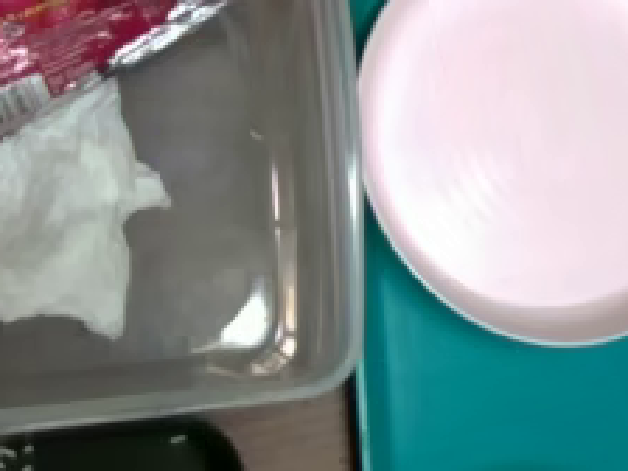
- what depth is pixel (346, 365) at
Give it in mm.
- I'd estimate 287 millimeters.
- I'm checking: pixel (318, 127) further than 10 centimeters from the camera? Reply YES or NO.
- YES
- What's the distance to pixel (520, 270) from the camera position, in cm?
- 40 centimeters, roughly.
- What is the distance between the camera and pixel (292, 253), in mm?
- Roughly 387 millimeters.
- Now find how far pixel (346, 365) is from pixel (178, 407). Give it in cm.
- That's roughly 6 centimeters.
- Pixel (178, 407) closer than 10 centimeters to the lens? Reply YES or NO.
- NO
